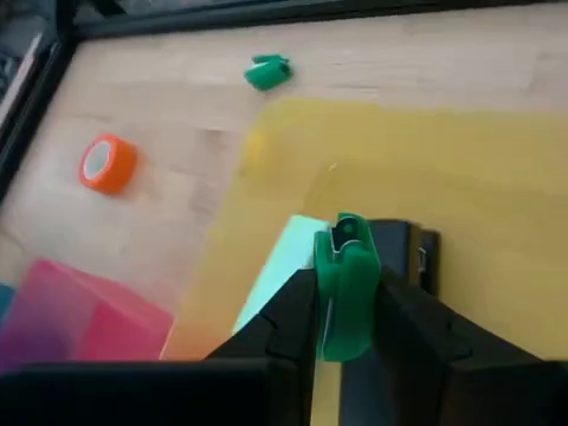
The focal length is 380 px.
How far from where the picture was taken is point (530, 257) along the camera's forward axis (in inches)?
7.41

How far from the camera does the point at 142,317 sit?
33.5 centimetres

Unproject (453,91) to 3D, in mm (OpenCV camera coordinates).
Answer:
(110, -78, 241)

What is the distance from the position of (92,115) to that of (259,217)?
1.082ft

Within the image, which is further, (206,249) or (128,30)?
(128,30)

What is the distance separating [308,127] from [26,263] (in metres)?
0.391

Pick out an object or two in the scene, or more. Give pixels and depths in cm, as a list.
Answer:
- green staple remover (341, 284): 8.8 cm

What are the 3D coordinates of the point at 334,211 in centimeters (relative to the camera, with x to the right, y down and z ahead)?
(3.5, -0.1, 26.2)

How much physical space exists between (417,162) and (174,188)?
0.226 metres

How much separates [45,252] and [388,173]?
1.342 ft

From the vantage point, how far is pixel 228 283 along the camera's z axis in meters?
0.294

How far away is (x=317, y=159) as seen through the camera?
0.284 meters

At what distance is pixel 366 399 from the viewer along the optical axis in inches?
6.34

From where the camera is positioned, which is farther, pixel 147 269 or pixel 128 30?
pixel 128 30

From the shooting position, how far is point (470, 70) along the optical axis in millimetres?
239

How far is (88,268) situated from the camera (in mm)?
401

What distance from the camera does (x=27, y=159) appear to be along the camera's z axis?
0.566 m

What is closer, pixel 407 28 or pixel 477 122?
pixel 477 122
